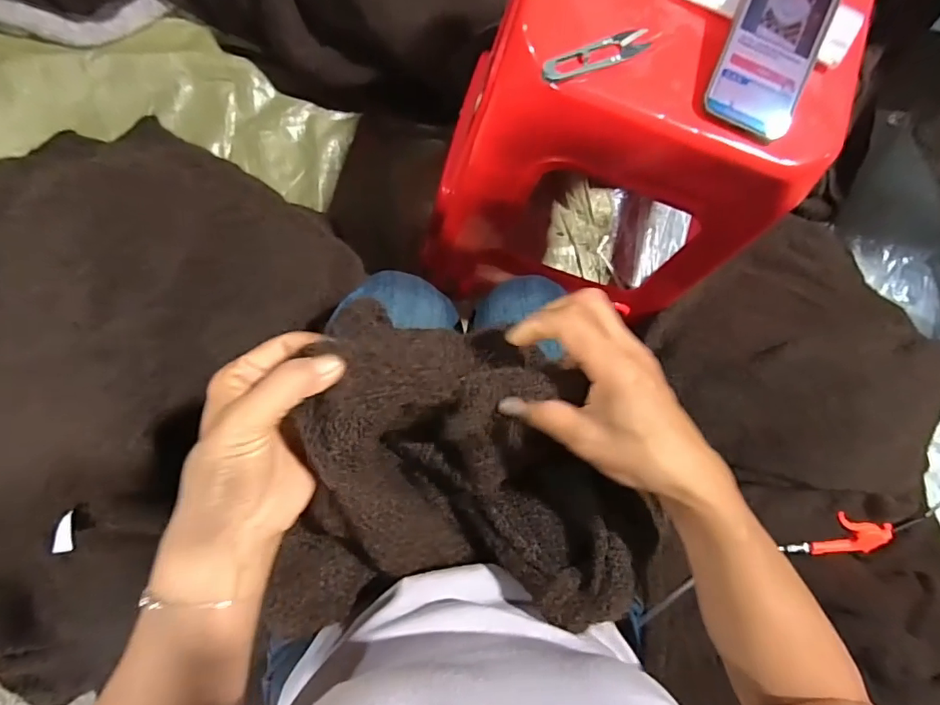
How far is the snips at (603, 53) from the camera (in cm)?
40.4
